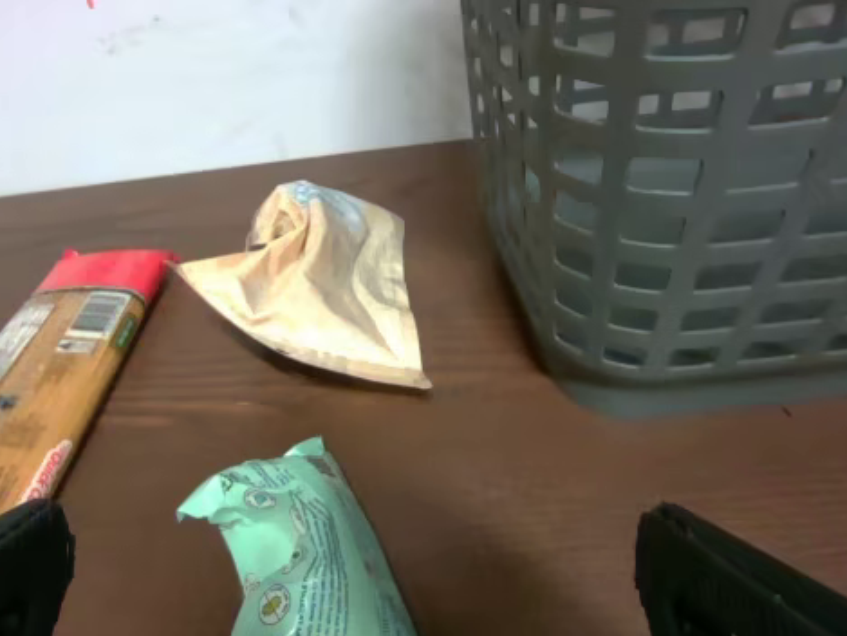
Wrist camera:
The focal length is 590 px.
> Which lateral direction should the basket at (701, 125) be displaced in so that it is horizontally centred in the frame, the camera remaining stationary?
left
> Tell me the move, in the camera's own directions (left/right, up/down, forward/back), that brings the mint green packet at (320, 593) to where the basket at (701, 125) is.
12.8 cm to the right, 15.8 cm up and 0.3 cm back
